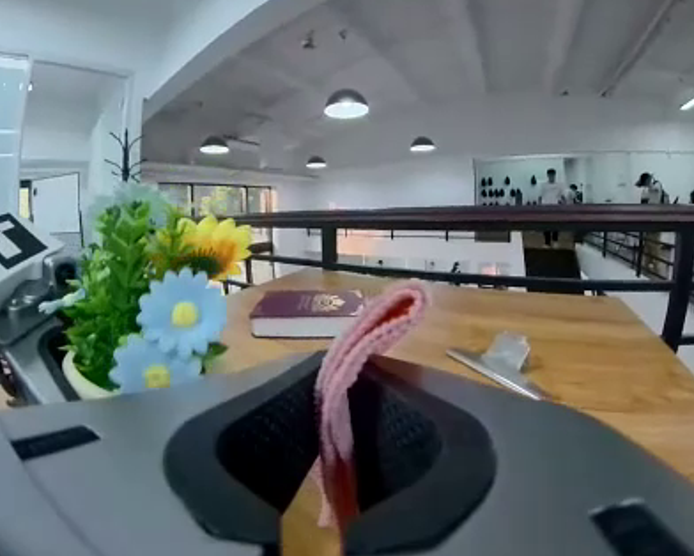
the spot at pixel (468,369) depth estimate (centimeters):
39
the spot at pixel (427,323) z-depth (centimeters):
55
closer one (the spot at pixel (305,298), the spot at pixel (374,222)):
spot at pixel (305,298)
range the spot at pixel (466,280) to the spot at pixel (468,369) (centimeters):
50
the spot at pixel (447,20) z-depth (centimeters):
241
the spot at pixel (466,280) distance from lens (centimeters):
82
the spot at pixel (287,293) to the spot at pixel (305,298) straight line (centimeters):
6
